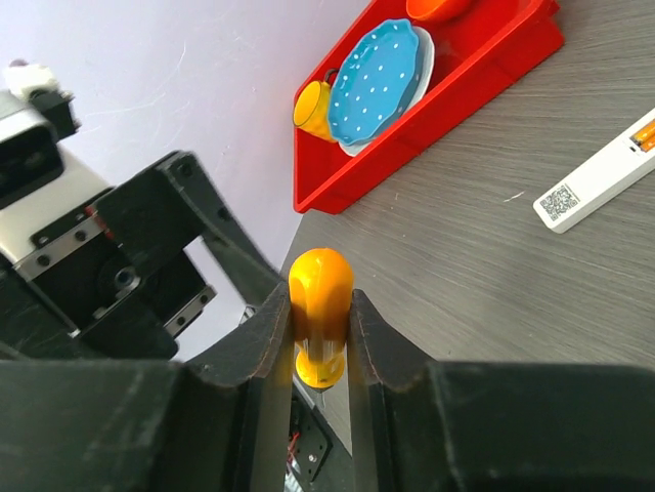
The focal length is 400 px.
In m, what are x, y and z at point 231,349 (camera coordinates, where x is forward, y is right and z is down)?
(0.085, -0.021, 0.022)

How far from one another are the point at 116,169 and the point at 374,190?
0.44 meters

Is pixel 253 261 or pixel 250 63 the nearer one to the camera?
pixel 253 261

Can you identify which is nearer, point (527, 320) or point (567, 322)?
point (567, 322)

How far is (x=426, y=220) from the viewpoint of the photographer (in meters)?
0.52

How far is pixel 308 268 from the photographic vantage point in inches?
4.53

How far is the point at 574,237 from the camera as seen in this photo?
1.196 ft

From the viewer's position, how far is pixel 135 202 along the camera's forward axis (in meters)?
0.21

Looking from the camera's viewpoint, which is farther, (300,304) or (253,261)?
(253,261)

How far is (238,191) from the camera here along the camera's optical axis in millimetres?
797

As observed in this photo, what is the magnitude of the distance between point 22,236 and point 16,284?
0.094 feet

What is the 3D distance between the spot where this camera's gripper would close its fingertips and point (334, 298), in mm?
33

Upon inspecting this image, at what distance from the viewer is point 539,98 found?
1.418ft

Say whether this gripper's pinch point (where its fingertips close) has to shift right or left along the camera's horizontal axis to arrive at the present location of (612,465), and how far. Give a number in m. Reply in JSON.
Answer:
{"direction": "right", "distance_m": 0.024}

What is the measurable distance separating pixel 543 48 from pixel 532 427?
0.50 m

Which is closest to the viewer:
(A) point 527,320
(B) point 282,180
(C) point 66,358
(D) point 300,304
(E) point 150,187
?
(D) point 300,304

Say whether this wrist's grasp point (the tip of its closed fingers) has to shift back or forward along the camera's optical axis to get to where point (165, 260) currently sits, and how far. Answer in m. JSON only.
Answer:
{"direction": "forward", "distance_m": 0.080}

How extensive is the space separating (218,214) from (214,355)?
0.523 feet

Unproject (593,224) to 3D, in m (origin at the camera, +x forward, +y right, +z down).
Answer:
(0.354, 0.236, -0.018)

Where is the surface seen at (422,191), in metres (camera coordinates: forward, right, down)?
(0.540, 0.126, -0.073)

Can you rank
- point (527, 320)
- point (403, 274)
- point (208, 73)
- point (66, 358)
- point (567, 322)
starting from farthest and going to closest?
point (208, 73)
point (403, 274)
point (527, 320)
point (567, 322)
point (66, 358)

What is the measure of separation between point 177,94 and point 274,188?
249 millimetres

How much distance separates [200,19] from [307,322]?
713 millimetres

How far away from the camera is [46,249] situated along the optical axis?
191mm

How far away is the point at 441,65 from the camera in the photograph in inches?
22.27

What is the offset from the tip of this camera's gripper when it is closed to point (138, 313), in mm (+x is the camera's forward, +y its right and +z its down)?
(72, -103, 19)

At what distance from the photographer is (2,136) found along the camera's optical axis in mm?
162
